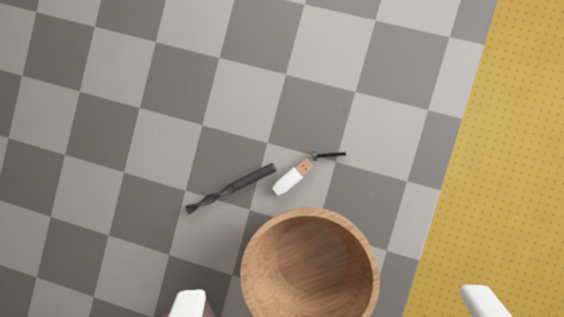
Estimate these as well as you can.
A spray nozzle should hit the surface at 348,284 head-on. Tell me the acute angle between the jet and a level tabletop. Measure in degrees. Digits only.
31

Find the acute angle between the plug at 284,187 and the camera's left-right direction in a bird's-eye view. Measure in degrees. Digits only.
40

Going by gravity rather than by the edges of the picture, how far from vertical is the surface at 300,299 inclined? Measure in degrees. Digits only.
33

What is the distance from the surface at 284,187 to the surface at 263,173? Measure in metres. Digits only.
0.02

